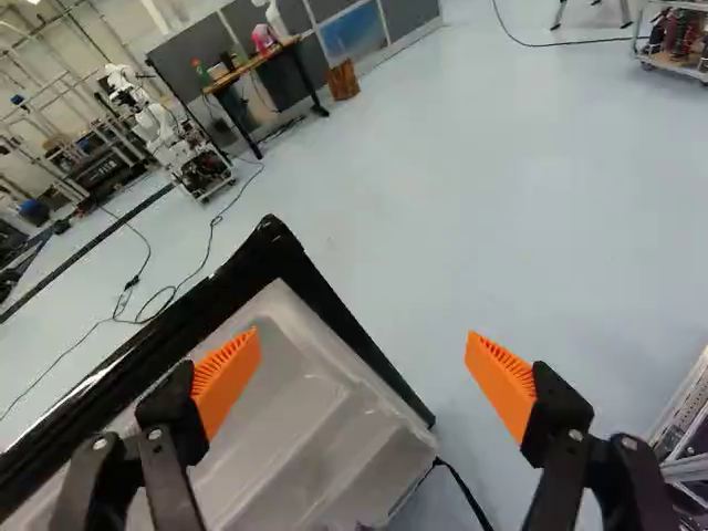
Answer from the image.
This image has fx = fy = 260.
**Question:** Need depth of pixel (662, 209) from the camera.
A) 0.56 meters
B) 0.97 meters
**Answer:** B) 0.97 meters

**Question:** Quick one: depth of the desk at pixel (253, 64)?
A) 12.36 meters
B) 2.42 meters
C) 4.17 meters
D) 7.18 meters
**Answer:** B) 2.42 meters

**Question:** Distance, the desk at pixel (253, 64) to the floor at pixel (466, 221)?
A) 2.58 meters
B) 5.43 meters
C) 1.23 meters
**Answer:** A) 2.58 meters

